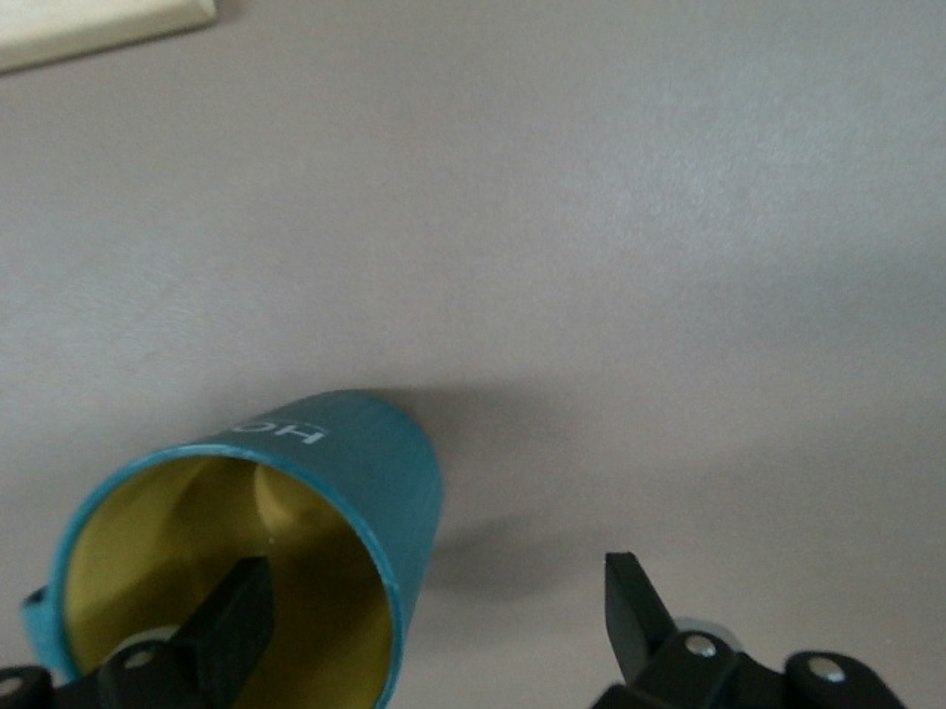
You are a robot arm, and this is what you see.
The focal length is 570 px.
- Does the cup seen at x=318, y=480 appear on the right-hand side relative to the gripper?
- no
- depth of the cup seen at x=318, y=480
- 4.7 inches
